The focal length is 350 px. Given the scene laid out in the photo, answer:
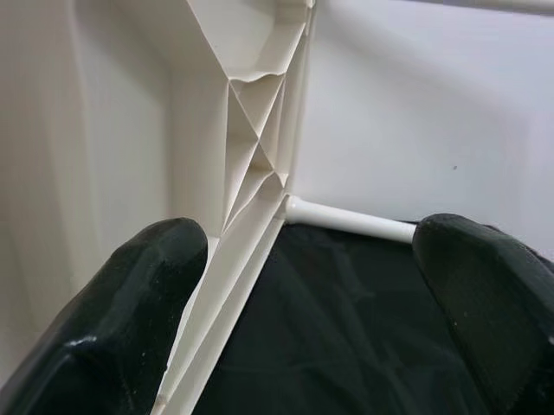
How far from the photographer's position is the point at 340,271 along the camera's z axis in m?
0.514

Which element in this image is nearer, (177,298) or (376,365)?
(177,298)

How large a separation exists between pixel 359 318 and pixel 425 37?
1.400 feet

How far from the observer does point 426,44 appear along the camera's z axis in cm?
53.7

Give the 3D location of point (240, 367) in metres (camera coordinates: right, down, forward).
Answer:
(-0.040, 0.156, 0.341)

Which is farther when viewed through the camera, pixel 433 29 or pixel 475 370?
pixel 433 29

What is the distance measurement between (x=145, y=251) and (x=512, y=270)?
70 millimetres

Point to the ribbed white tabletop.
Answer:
(252,147)

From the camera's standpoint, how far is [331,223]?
0.584 m

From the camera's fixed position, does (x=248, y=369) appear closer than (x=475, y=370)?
No

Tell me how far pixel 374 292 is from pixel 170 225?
44.3 cm

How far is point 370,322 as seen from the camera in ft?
1.403

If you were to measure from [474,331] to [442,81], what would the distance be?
571 millimetres

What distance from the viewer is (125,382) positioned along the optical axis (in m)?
0.059

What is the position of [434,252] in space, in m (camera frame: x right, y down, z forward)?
(0.040, 0.012, 0.092)

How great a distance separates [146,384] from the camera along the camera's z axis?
0.065 m

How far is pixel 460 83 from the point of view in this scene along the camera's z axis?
0.556m

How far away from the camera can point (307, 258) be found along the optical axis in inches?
20.97
